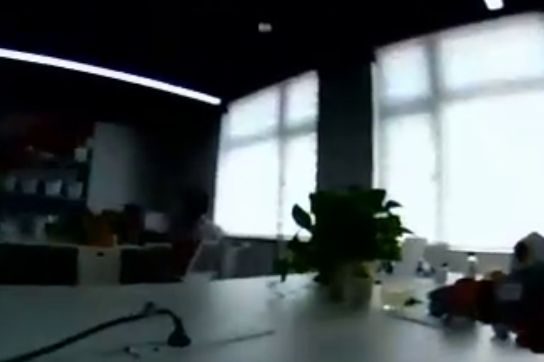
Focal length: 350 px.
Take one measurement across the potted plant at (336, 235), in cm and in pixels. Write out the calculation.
Actual size ~ 36.0 cm
Endpoints: (294, 219), (394, 259)
Size in pixels = sqrt((394 - 294)**2 + (259 - 219)**2) = 108 px
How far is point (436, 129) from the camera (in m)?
2.420
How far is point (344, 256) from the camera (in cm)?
105.5
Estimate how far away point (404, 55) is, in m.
2.603
